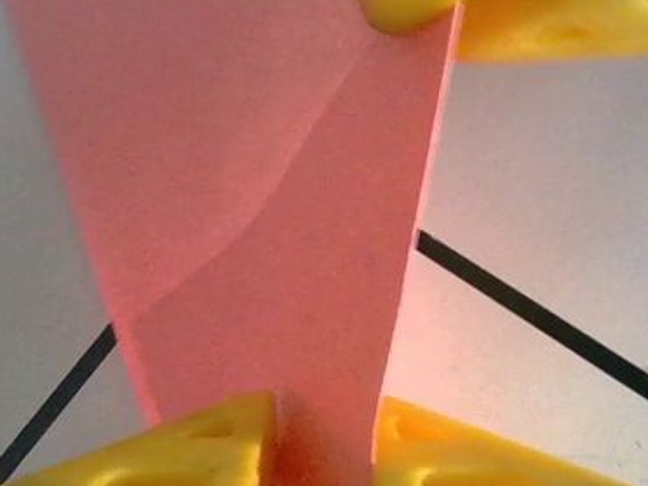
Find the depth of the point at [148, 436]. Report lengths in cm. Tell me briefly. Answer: Looks like 8.0 cm.
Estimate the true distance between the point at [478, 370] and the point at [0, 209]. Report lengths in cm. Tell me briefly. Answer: Close to 10.3 cm.
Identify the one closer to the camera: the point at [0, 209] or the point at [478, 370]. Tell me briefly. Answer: The point at [478, 370] is closer.
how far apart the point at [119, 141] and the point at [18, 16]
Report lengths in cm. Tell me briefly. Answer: Close to 4.8 cm.
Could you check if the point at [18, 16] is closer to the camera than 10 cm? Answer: No.
